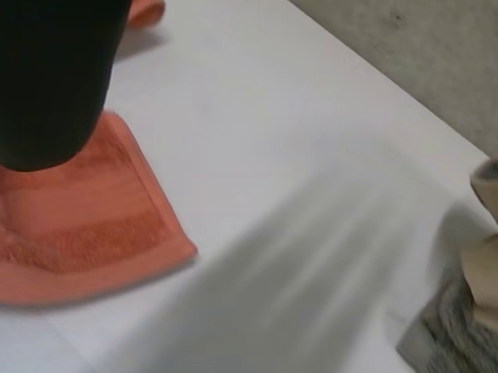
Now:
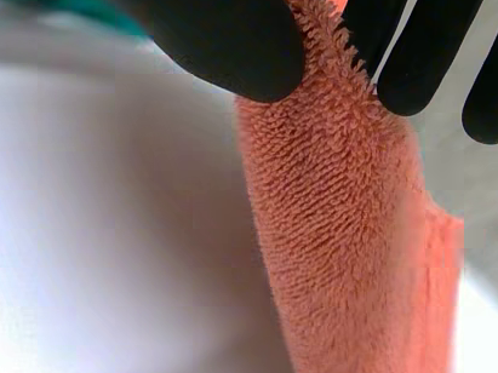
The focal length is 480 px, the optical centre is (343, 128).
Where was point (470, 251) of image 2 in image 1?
[368, 48]
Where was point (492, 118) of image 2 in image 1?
moved
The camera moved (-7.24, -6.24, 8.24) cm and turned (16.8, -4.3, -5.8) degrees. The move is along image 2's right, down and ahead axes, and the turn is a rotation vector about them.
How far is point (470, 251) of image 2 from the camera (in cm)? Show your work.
Match in image 1: (368, 48)
Lens distortion: small
Without the rotation = (368, 48) rotated by (-16.8, 4.3, 5.8) degrees = (405, 194)
Parallax in x = 405 - 470 = -65 px
Pixels from centre = 405 - 343 = 62 px
Depth = (focal length × move right - pixels from centre × move ahead) / parallax = (480 × (-7.24) - 62 × 8.24) / (-65) = (-3475.2 - 510.88) / (-65) = -3986.08 / (-65) = 61.3 cm
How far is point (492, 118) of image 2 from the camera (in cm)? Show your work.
Match in image 1: it moved, so can't triangulate
Depth by eye ≈ 12.9 cm
